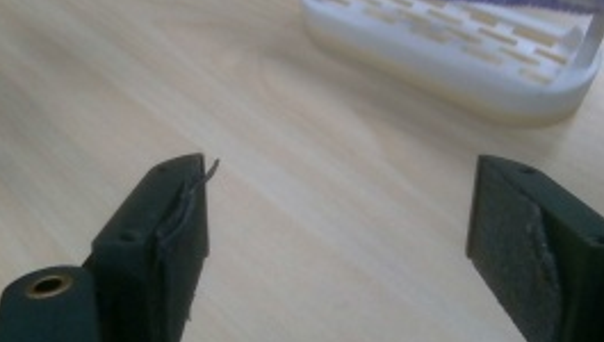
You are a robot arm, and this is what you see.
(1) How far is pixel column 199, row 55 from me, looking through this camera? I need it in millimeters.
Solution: About 300 mm
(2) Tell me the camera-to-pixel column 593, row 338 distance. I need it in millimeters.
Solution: About 73 mm
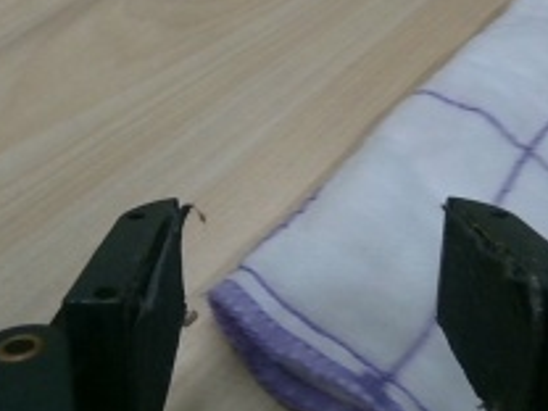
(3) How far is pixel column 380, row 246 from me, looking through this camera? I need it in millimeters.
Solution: About 151 mm
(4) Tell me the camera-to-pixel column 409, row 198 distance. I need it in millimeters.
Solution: About 159 mm
